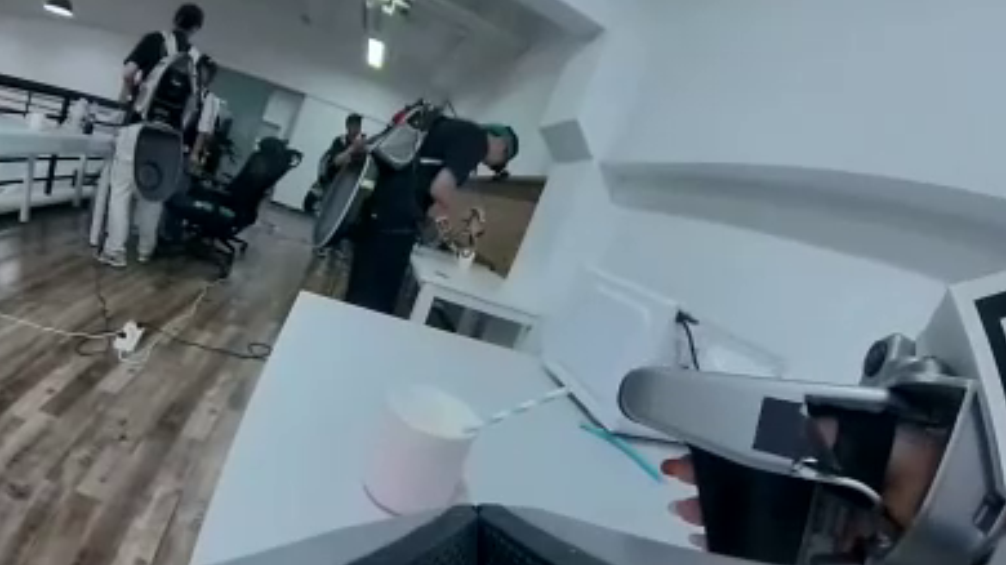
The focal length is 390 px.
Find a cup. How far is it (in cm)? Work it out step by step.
Location: (421, 452)
Endpoints: (373, 437), (463, 468)
Apparent span = sqrt((463 - 373)^2 + (468 - 437)^2) = 95 px
True span: about 7.8 cm
Distance from the camera = focal length * true span / apparent span = 390 * 7.8 / 95 = 32.0 cm
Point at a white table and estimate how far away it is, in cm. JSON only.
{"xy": [292, 437], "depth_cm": 35.1}
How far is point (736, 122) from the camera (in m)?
1.046
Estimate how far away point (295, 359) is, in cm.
48.9
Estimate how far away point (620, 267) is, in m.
1.605
